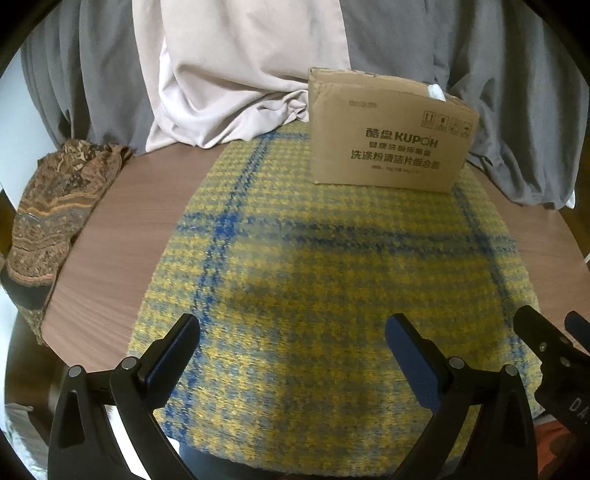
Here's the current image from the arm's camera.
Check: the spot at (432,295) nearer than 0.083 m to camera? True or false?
false

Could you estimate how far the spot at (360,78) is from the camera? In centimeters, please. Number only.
28.7

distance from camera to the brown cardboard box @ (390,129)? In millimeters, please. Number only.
232

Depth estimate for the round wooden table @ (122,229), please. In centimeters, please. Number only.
30.2

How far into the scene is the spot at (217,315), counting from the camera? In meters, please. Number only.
0.205

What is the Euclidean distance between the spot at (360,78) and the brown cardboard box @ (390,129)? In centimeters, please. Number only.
14.9

